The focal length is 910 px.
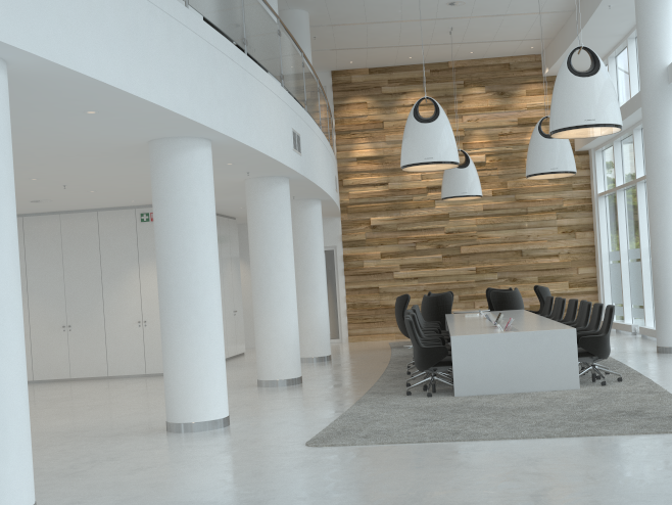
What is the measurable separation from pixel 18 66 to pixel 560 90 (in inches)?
253

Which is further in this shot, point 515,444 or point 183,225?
point 183,225

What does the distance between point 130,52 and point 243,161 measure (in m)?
4.22

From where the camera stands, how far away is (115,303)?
16.7 meters

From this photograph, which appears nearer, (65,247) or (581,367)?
(581,367)

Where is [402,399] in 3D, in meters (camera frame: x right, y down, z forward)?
(0.81, 1.77, 10.85)

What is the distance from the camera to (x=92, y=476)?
7.59 m

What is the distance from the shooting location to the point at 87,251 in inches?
663

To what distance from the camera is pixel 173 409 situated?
9680 millimetres

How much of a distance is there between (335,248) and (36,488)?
50.9ft

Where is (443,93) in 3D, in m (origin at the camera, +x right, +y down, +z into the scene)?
(2.64, -3.88, 22.13)

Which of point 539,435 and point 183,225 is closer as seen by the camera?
point 539,435

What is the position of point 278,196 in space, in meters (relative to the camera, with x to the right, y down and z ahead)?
(-0.84, -0.82, 13.54)

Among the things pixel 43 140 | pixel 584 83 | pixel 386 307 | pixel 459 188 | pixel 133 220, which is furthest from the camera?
pixel 386 307

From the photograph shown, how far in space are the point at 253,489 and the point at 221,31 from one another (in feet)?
20.1

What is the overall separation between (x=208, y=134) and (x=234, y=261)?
10826 mm

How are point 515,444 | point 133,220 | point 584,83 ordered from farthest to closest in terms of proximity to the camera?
1. point 133,220
2. point 584,83
3. point 515,444

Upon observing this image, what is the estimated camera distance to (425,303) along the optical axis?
17.9 metres

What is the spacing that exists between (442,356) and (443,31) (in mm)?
10443

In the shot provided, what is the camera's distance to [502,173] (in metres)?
21.9

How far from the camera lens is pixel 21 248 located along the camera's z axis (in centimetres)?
1706

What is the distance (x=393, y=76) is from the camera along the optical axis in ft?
73.2

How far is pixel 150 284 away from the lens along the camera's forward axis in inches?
655
